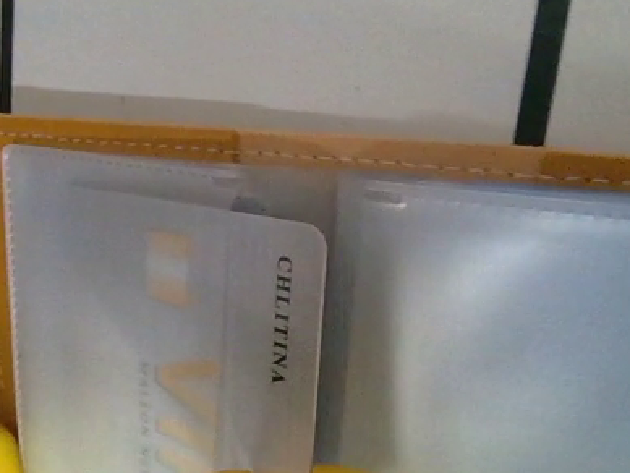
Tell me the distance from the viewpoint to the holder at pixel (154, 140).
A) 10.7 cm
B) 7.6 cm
A
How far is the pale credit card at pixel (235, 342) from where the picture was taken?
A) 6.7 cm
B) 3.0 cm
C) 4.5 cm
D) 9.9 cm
D
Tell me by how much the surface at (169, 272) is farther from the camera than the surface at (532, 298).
2.3 cm
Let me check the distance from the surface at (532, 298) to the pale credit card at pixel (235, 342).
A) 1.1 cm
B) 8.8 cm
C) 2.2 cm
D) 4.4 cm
D
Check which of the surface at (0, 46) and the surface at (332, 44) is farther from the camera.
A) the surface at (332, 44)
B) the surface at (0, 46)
B
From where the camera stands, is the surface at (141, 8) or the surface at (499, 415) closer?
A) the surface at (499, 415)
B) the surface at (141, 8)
A
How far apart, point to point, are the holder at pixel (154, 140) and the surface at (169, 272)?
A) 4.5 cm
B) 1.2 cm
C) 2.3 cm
C
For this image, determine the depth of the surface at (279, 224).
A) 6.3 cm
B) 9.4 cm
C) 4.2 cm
B
